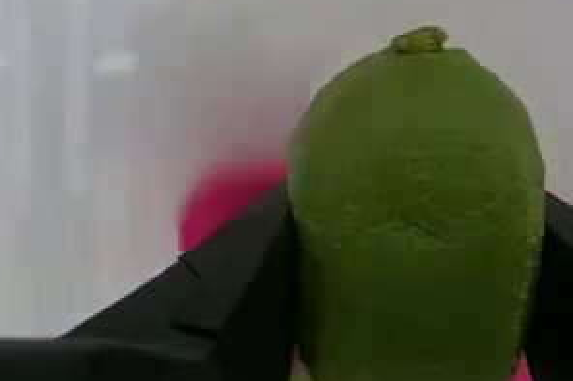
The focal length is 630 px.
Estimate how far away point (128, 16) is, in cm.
25.4
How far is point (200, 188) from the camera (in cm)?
26.7
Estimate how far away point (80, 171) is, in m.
0.255
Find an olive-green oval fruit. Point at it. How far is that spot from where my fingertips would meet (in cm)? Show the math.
Where the fingertips would meet: pixel (404, 220), depth ≈ 11.0 cm
Olive-green oval fruit: pixel (415, 159), depth ≈ 8.0 cm
Ahead = object depth - fingertip depth = 8.0 - 11.0 = -3.0 cm
Right of the fingertips ≈ -0.1 cm
Down from the fingertips ≈ -1.3 cm
Distance = sqrt(ahead^2 + right^2 + down^2) = sqrt((-3.0)^2 + (-0.1)^2 + (-1.3)^2) = 3.3 cm
